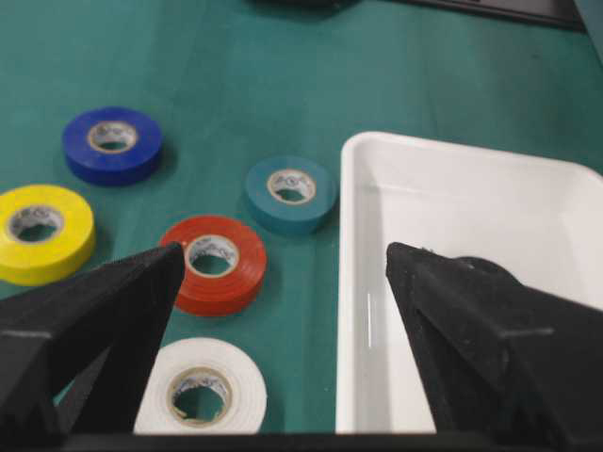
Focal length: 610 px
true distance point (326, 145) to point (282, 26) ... 0.184 m
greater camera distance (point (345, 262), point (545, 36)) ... point (545, 36)
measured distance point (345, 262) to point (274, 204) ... 0.084 m
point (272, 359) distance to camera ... 0.377 m
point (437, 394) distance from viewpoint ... 0.122 m
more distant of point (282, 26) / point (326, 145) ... point (282, 26)
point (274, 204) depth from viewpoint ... 0.440 m
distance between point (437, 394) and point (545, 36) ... 0.694 m
